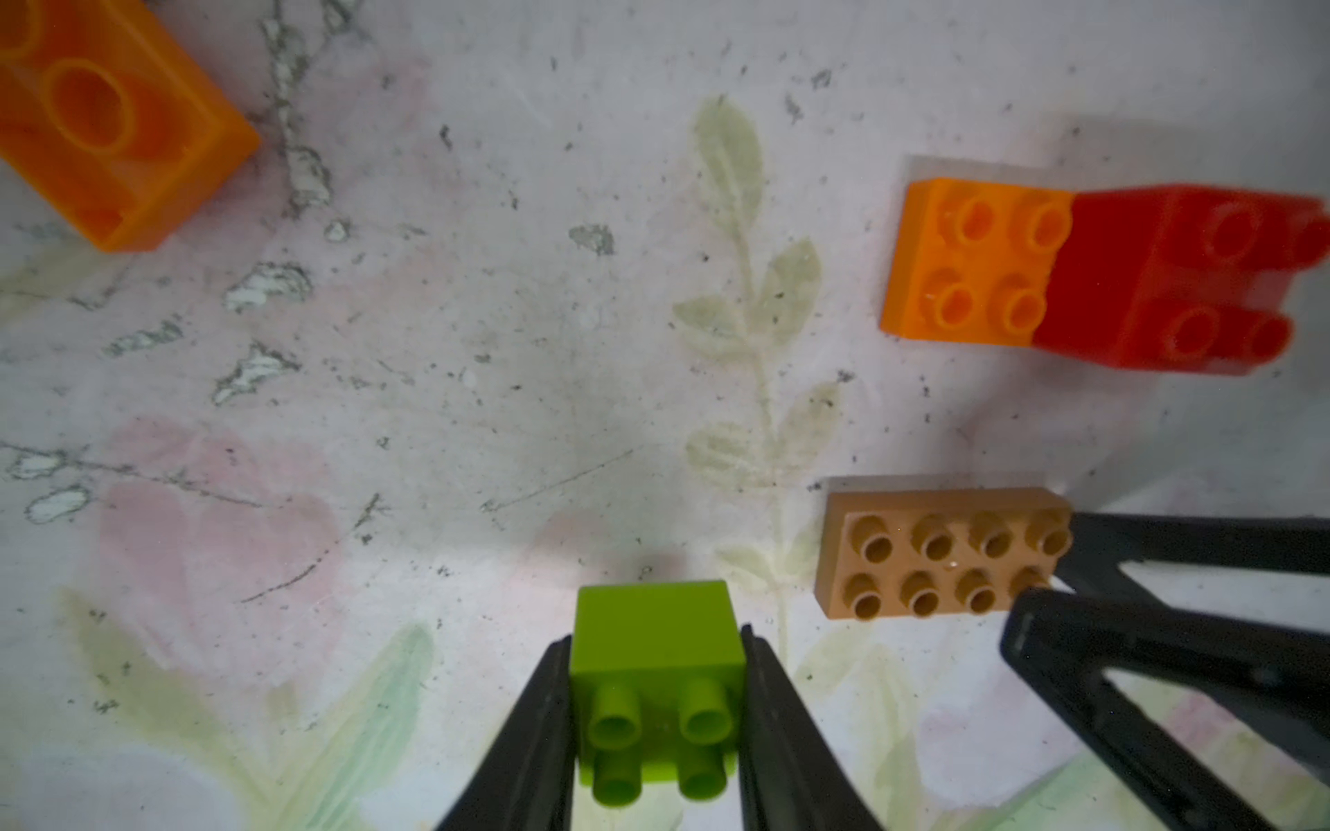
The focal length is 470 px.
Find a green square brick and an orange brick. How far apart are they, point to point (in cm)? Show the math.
Green square brick: at (658, 650), depth ≈ 8.4 cm
Orange brick: at (981, 237), depth ≈ 9.5 cm
Gap in the image plane ≈ 9.9 cm
Depth gap = 9.5 - 8.4 = 1.1 cm
Distance = sqrt(gap in the image plane^2 + depth gap^2) = sqrt(9.9^2 + 1.1^2) = 10.0 cm
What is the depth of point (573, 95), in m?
0.093
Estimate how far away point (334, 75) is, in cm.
8.9
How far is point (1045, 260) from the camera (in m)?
0.101
